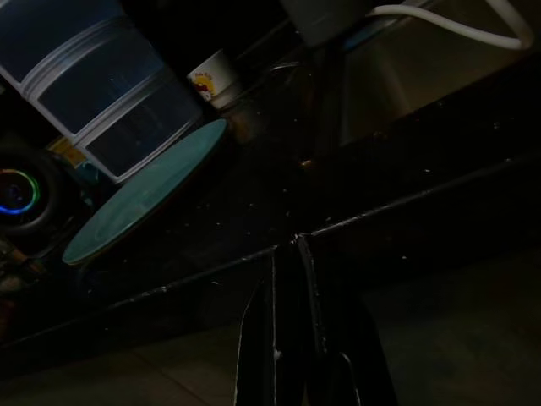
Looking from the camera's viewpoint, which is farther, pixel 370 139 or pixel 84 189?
pixel 84 189

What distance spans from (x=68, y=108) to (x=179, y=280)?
20.83 inches

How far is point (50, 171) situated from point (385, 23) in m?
0.576

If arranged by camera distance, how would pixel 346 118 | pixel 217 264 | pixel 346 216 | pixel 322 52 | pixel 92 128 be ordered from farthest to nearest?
pixel 92 128 > pixel 322 52 > pixel 346 118 > pixel 217 264 > pixel 346 216

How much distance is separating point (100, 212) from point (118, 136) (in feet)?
0.707

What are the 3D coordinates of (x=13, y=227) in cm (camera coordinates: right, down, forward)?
(-42.8, 5.1, 56.5)

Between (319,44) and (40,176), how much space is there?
1.627 ft

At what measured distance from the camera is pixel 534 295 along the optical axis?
0.155 metres

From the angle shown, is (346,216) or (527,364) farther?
(527,364)

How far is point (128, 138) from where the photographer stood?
59.8 cm

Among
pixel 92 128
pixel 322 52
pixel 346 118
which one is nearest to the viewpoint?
pixel 346 118

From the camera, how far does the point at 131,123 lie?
23.06 inches

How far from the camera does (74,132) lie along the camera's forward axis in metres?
0.588

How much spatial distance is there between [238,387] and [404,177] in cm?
9.2

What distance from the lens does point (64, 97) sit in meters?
0.559

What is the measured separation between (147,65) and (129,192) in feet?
0.959

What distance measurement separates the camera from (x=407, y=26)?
468 millimetres

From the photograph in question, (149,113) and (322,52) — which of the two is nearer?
(322,52)

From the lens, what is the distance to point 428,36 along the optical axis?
1.519 feet

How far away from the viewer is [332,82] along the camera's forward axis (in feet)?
1.232

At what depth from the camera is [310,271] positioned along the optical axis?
0.274 ft

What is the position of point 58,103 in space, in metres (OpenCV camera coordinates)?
(-0.350, -0.155, 0.562)

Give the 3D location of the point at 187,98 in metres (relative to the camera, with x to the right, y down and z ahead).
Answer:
(-0.157, -0.188, 0.648)
